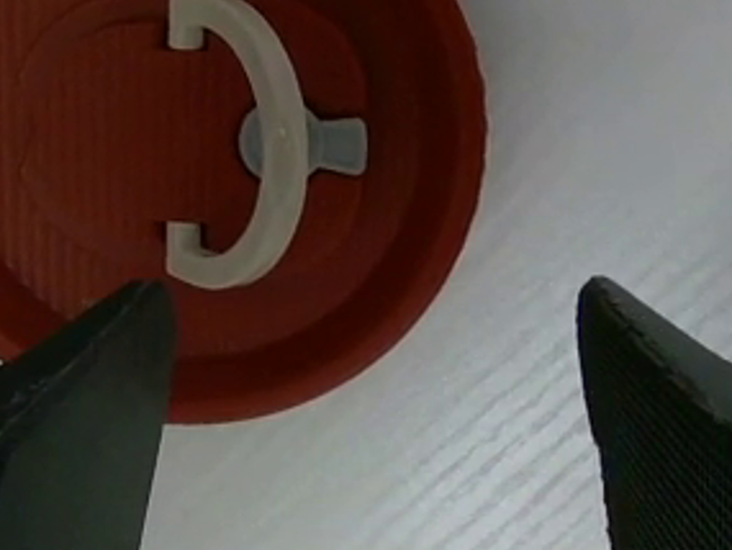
* **camera range gap point (507, 235) over point (270, 83):** 40 mm
* **depth of point (620, 381):** 127 mm
* **direct distance point (270, 83)–point (358, 106):** 20 mm
* **point (183, 70) camera depth:** 181 mm
* **est. distance point (183, 70) to point (620, 381):** 98 mm
* **viewer distance to point (358, 106):** 182 mm
